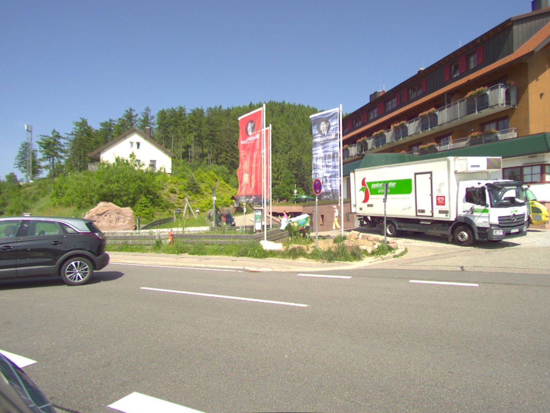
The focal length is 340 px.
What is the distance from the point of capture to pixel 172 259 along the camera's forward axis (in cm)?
1374

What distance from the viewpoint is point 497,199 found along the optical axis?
573 inches

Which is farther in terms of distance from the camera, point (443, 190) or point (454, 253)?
point (443, 190)

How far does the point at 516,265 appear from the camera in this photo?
967 centimetres

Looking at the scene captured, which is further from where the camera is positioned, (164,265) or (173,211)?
(173,211)

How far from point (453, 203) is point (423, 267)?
549 cm

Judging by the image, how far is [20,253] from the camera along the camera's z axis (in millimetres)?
7688

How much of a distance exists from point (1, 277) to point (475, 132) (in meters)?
28.1

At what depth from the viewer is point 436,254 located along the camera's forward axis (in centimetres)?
1230

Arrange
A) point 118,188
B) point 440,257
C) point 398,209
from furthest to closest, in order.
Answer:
point 118,188
point 398,209
point 440,257

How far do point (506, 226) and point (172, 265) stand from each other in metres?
12.6

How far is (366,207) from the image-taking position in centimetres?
1898

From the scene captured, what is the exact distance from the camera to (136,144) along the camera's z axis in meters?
54.6

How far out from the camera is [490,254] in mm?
11666

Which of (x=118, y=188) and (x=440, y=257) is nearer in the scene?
(x=440, y=257)

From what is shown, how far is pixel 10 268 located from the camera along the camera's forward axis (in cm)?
760

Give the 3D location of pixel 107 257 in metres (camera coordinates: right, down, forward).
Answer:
(-4.05, 1.19, 8.49)

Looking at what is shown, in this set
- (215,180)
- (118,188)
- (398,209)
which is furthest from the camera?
(215,180)

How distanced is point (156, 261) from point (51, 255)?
5.52 m

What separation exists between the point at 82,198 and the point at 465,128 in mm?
35711

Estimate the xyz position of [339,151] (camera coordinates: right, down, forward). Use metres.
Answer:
(2.83, -2.32, 14.94)

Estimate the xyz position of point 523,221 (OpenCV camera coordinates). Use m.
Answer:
(9.79, 0.59, 13.16)

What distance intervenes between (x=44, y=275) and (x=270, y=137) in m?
12.3
